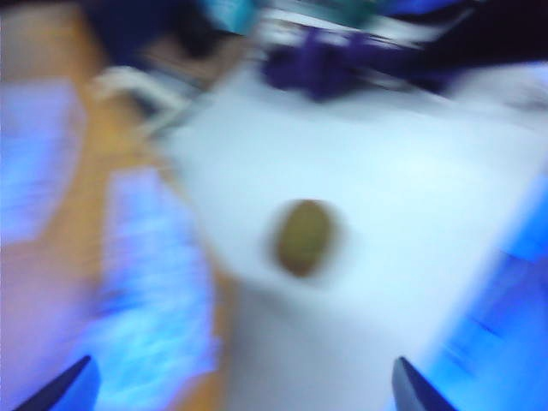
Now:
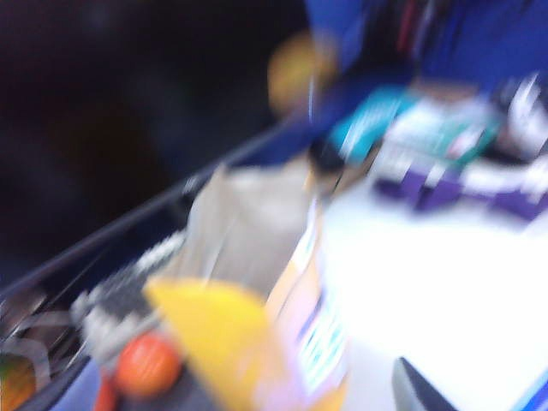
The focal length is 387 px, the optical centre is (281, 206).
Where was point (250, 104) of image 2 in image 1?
out of view
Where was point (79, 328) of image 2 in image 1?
out of view
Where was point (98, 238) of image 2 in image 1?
out of view
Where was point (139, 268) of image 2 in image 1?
out of view
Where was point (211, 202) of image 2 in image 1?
out of view
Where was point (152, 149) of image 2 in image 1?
out of view
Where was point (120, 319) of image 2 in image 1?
out of view
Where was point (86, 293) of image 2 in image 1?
out of view
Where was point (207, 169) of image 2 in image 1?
out of view
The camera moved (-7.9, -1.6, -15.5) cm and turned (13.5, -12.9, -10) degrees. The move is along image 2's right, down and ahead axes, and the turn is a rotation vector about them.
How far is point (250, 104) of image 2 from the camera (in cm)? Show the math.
Match in image 1: out of view, so can't triangulate
Depth ≈ 61.3 cm
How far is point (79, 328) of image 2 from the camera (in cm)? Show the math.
Match in image 1: out of view, so can't triangulate
Depth ≈ 62.5 cm
